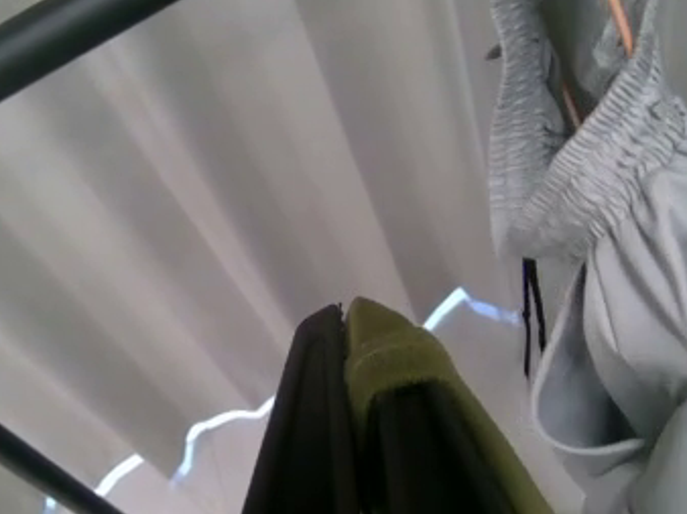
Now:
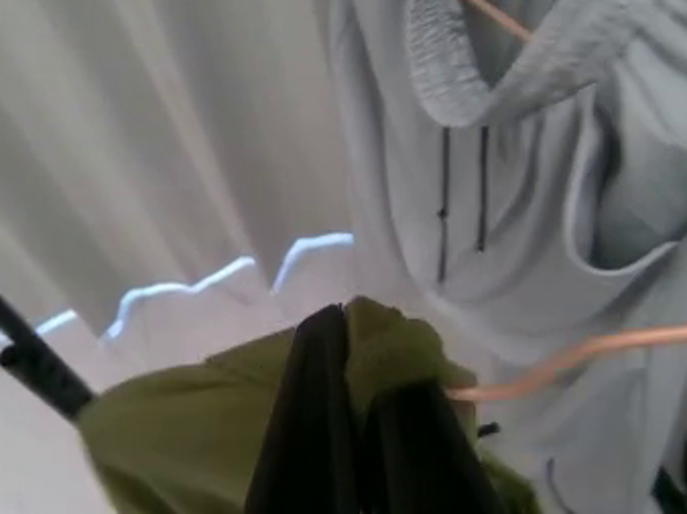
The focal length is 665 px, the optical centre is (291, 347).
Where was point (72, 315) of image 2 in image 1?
[139, 461]
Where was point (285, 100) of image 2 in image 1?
[323, 218]
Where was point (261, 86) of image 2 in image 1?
[298, 209]
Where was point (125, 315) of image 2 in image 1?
[192, 452]
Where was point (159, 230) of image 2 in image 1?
[215, 362]
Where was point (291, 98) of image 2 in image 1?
[329, 215]
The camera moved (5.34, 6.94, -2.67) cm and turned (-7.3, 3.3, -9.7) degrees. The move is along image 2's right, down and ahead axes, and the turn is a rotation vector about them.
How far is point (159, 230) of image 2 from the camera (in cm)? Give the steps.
Match in image 1: (215, 362)
Lens distortion: small
Without the rotation = (215, 362) rotated by (7.3, -3.3, 9.7) degrees = (181, 261)
Shift in y = 261 - 230 = 31 px
Pixels from centre = 261 - 347 = -86 px
Depth = (focal length * move down - pixels from centre * move ahead) / shift = (665 * 6.94 - (-86) * (-2.67)) / 31 = (4615.1 - 229.62) / 31 = 4385.48 / 31 = 141.5 cm
